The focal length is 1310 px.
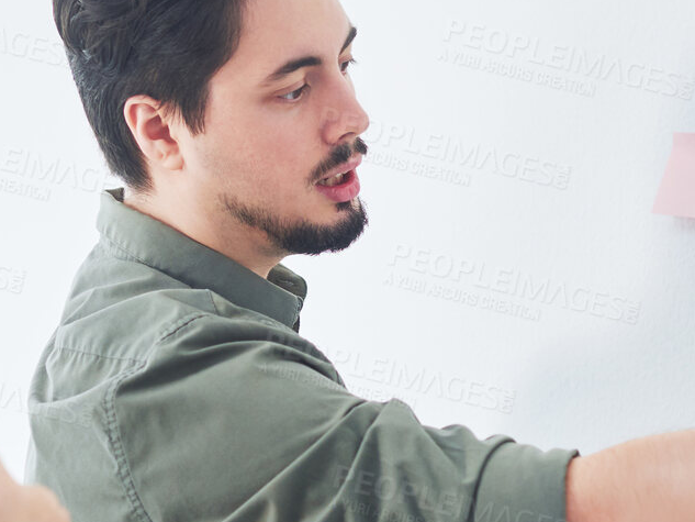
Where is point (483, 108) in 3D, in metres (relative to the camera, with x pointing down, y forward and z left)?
(-0.16, 1.37, -0.14)

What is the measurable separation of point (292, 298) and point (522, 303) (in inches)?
11.6

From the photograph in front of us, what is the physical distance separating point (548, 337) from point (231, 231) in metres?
0.37

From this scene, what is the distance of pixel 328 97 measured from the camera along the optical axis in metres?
1.14

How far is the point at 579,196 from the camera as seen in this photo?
50.4 inches

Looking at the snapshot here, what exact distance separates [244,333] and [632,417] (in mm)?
471

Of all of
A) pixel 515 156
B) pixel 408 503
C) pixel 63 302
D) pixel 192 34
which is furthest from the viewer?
pixel 63 302

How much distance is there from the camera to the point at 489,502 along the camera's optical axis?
2.58ft

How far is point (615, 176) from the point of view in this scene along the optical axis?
49.0 inches

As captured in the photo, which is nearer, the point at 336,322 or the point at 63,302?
the point at 336,322

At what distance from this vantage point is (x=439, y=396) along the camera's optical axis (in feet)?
4.69

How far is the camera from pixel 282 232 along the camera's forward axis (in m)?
1.12

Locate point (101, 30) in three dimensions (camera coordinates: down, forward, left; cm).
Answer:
(-20, 117, 21)

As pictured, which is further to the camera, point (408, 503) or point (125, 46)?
point (125, 46)

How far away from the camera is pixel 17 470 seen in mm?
2058

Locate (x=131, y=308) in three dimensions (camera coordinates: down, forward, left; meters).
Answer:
(0.04, 0.99, 0.16)

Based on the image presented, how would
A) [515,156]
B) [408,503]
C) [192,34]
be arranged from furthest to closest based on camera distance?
[515,156]
[192,34]
[408,503]

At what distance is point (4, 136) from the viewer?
1.97 meters

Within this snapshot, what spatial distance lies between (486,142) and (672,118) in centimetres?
23

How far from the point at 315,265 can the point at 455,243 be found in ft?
0.74

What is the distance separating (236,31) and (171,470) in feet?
1.31

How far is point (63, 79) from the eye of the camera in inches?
73.8
